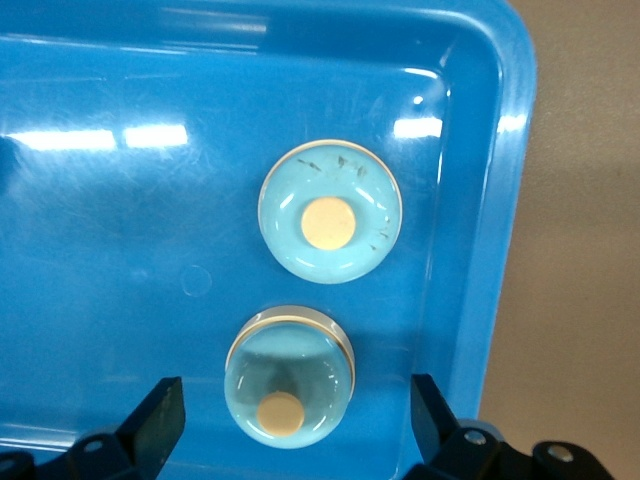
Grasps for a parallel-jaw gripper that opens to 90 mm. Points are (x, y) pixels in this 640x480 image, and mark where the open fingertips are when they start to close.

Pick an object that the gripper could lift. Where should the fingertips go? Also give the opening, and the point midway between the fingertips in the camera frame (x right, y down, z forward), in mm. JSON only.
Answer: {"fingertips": [[239, 194], [419, 221]], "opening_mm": 80, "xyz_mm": [3, -15, 171]}

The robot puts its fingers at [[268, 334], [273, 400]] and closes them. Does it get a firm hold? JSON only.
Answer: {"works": false, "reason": "too_narrow"}

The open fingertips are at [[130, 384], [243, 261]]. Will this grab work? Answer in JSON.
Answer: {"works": false, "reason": "misses"}

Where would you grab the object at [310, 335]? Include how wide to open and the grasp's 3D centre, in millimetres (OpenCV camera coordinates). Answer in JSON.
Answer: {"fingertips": [[206, 349], [372, 383]], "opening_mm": 82, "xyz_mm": [-16, 60, 186]}

